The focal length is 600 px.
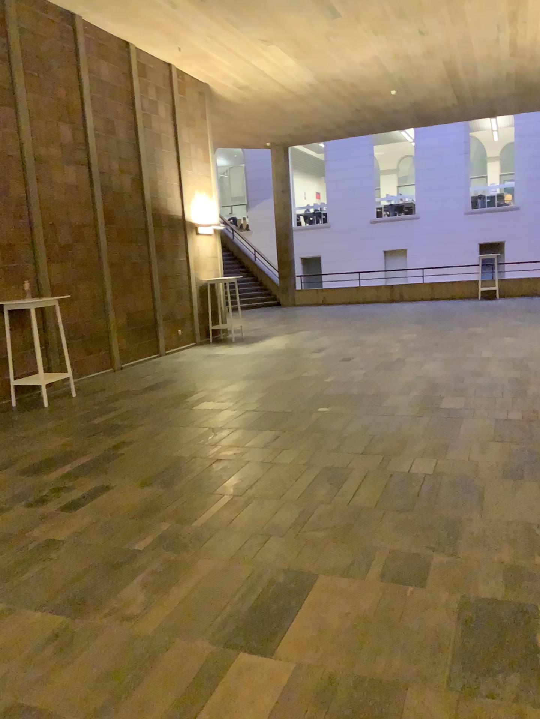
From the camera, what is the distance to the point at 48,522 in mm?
3441

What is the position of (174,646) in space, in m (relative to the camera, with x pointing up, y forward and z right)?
(-1.11, 2.26, -0.36)

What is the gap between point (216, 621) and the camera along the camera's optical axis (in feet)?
7.86

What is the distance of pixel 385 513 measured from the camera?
10.7ft

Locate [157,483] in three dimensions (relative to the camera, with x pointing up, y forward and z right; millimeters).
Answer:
(-873, 3963, -738)

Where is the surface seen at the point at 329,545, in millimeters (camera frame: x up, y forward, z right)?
(-959, 2963, 299)

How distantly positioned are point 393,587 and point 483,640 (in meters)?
0.45

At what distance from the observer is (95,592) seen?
2.65 metres

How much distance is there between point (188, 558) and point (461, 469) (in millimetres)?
1884

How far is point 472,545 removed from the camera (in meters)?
2.86

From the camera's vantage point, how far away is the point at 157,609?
8.20 feet

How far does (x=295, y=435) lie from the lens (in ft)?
15.7

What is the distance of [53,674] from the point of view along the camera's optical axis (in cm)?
214

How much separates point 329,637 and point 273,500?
134 cm

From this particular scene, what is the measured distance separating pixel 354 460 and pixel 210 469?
100cm

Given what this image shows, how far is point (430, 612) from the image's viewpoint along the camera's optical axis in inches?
92.9
